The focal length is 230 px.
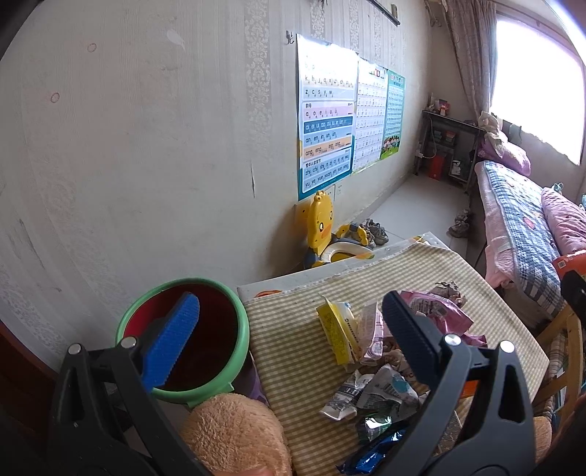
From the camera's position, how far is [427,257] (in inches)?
18.64

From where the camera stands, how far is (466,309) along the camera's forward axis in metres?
0.343

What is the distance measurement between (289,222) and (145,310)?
582 mm

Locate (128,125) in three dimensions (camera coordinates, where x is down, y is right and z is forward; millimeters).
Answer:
(-199, -307, 309)

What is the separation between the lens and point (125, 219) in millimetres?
380

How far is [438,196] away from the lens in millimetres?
1773

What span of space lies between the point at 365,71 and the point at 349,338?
105.1 cm

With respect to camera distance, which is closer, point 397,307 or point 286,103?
point 397,307

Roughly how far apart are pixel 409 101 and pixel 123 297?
6.638ft

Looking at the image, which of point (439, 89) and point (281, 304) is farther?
point (439, 89)

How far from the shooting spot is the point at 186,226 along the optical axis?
0.512m

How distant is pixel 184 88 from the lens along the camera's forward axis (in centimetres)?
35.9

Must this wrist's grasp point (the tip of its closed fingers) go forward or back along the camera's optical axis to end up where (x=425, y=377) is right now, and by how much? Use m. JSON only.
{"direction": "back", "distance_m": 0.071}

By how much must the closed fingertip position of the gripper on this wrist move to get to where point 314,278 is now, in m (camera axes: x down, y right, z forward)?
(0.060, 0.046, 0.311)

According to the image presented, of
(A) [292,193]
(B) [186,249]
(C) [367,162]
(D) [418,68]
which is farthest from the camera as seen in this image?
(D) [418,68]

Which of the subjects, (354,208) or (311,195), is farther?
(354,208)

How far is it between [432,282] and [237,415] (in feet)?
1.457

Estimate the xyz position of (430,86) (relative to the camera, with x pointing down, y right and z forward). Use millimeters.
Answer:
(-1662, 1608, 1827)

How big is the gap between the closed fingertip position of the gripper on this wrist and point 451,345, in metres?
0.093

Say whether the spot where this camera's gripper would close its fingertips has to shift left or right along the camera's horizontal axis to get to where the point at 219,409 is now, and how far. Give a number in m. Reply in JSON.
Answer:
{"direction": "left", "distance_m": 0.083}

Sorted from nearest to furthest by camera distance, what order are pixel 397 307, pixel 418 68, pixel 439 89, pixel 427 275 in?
pixel 397 307, pixel 427 275, pixel 418 68, pixel 439 89

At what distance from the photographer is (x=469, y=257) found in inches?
39.52

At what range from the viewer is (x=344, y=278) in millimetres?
440

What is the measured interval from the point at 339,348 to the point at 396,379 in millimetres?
94

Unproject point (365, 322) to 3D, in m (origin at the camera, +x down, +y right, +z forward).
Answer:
(0.128, 0.104, 0.287)

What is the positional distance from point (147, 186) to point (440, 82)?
115.22 inches

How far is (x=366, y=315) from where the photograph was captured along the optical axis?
0.300m
